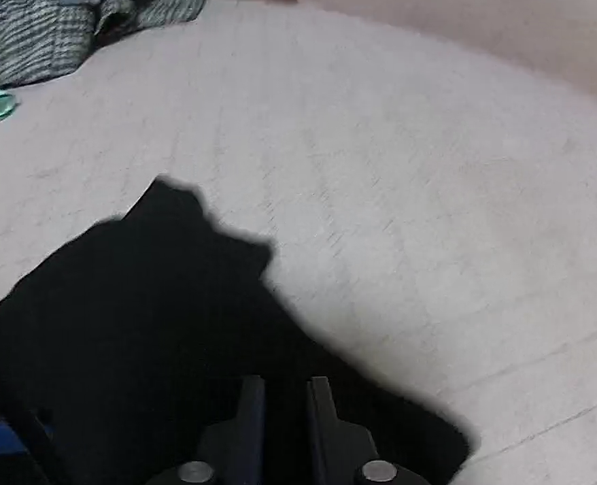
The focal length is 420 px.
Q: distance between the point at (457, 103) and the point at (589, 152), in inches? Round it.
~5 in
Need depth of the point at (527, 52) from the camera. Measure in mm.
About 404 mm from the camera.
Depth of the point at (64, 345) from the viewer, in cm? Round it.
It's roughly 15 cm from the lens.
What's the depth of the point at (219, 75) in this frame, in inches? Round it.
Its depth is about 15 in.
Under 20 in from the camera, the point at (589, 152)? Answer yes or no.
Yes.
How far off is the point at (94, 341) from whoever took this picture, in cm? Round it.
Roughly 16 cm from the viewpoint.
